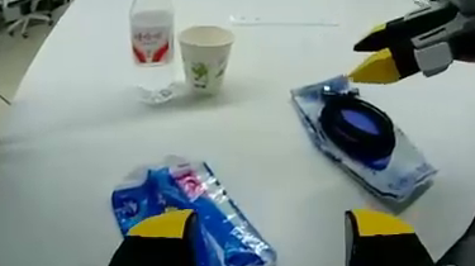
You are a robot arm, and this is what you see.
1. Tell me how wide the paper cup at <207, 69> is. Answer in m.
approximately 0.058 m
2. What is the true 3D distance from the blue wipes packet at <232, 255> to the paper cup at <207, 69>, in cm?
approximately 22.7 cm
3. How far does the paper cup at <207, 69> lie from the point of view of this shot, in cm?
approximately 33.9 cm
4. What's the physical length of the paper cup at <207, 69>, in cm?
approximately 9.5 cm
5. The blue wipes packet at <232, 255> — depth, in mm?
approximately 194 mm
